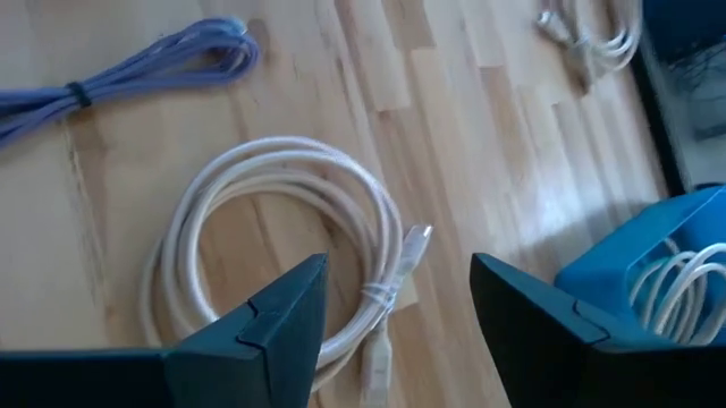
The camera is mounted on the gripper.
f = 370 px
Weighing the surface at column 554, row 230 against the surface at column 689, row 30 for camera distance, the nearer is the surface at column 554, row 230.
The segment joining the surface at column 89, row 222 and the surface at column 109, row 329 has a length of 5.5 centimetres.
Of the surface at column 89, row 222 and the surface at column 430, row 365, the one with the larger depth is the surface at column 430, row 365.
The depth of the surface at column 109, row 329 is 18.3 centimetres.
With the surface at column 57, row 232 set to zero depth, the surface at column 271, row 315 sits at -11.1 centimetres.
